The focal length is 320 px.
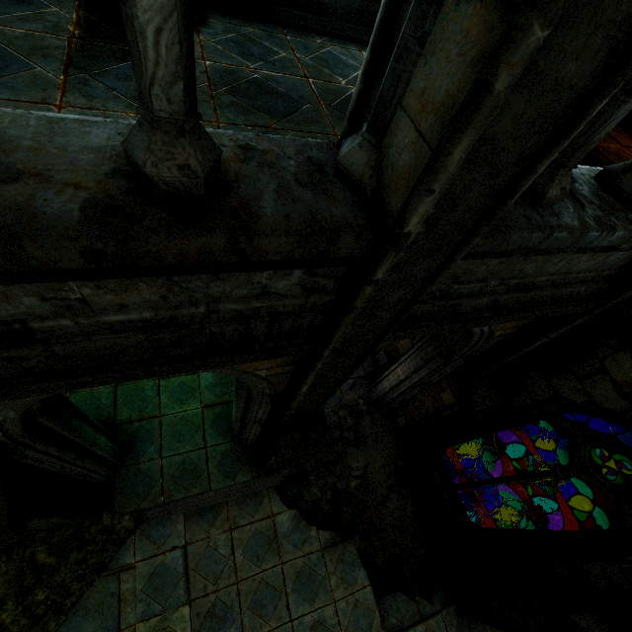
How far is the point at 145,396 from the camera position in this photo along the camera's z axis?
654 cm

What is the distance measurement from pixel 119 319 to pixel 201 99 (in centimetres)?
299

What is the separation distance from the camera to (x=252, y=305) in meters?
1.93

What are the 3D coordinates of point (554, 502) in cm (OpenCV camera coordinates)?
(620, 484, 821)

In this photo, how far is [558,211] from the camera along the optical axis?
206cm

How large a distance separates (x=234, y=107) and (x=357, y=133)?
2684 mm

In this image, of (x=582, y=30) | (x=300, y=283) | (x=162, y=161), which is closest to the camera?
(x=582, y=30)

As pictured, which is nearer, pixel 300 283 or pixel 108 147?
pixel 108 147

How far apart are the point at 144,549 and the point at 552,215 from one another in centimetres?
732

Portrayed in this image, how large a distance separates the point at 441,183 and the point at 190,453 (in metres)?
6.69

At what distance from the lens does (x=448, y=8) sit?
104 centimetres

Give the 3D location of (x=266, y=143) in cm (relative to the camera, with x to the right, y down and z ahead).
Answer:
(-26, -89, 164)

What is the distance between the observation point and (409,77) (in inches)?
48.4

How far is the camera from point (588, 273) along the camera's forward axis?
307 cm

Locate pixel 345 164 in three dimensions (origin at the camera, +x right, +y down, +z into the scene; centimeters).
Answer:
(14, -74, 155)

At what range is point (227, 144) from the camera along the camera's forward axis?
1.55 meters

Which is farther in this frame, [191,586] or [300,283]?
[191,586]

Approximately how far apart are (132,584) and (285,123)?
24.0 feet

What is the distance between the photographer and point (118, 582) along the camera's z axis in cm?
517

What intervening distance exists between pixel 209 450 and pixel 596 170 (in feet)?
23.0

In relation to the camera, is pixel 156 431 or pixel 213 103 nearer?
pixel 213 103

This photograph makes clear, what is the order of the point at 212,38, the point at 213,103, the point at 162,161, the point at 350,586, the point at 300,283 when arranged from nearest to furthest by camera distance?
the point at 162,161 < the point at 300,283 < the point at 213,103 < the point at 212,38 < the point at 350,586

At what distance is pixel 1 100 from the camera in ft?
8.80
